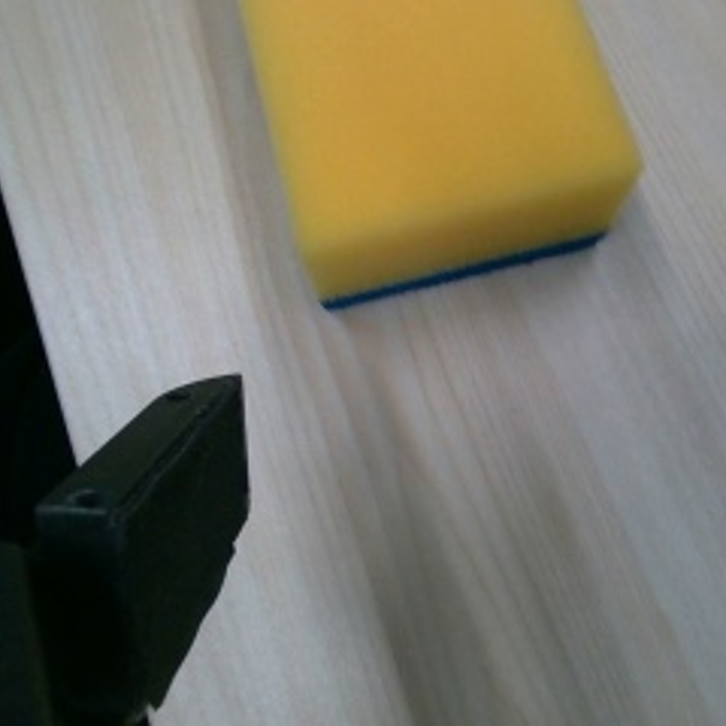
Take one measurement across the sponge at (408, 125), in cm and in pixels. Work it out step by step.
True size: about 6.8 cm
Endpoints: (276, 158), (605, 78)
Size in pixels = sqrt((605 - 276)^2 + (158 - 78)^2) = 339 px
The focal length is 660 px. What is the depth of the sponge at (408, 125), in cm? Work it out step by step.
Depth = focal length * true size / size in pixels = 660 * 6.8 / 339 = 13.2 cm
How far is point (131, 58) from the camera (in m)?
0.17
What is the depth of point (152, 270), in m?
0.16
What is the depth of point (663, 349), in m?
0.15
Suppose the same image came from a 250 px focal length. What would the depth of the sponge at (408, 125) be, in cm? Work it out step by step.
Depth = focal length * true size / size in pixels = 250 * 6.8 / 339 = 5.0 cm
